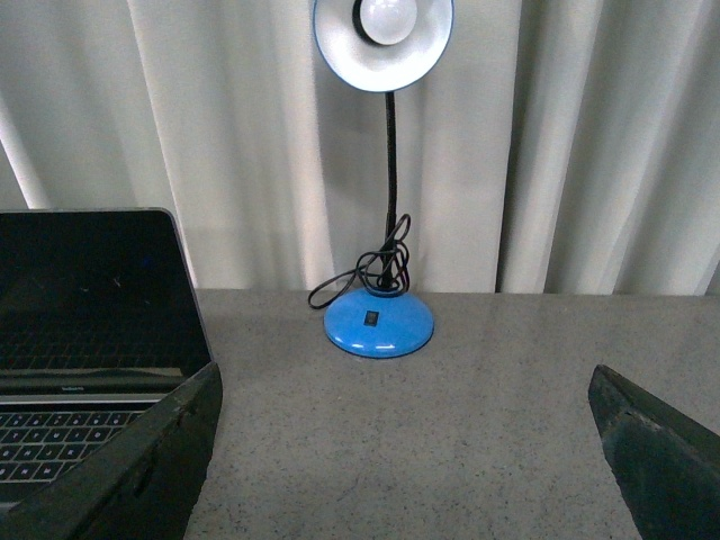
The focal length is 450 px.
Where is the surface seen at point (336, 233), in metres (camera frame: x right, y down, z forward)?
(-0.033, -0.059, 0.628)

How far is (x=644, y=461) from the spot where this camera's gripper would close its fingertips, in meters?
0.050

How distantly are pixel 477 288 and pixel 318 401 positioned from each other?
33.1cm

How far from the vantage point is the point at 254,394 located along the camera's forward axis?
44.4cm

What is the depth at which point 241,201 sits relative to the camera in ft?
2.041

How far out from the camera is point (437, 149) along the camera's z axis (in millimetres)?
561

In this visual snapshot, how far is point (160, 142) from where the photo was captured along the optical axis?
546 millimetres

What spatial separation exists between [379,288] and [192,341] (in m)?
0.232

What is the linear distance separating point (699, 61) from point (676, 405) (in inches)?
15.87

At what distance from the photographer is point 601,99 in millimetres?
548

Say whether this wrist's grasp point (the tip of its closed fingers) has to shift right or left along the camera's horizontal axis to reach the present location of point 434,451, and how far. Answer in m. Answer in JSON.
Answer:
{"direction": "right", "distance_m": 0.057}

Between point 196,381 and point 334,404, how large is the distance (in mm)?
356

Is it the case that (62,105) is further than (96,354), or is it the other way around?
(62,105)

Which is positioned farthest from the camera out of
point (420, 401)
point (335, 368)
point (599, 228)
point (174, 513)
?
point (599, 228)

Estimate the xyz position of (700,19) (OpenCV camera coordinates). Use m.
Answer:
(0.377, -0.284, 0.494)

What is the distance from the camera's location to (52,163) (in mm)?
586

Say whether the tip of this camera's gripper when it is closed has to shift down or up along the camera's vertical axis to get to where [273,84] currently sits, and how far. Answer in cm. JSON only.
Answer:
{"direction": "up", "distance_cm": 24.3}

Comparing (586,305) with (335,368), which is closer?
(335,368)

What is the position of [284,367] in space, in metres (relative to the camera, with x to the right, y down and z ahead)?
(-0.081, 0.097, 0.474)

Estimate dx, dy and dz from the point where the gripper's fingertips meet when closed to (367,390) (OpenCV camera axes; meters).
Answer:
(-0.001, 0.092, 0.344)

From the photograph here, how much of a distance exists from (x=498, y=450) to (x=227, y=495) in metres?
0.231

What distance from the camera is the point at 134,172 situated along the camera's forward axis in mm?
602

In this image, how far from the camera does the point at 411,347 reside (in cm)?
50.1

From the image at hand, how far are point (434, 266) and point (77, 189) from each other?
20.24 inches

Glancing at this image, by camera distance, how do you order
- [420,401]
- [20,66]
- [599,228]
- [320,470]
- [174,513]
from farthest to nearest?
1. [599,228]
2. [20,66]
3. [420,401]
4. [320,470]
5. [174,513]

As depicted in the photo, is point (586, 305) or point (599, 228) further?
point (599, 228)

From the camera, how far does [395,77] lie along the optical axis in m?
0.409
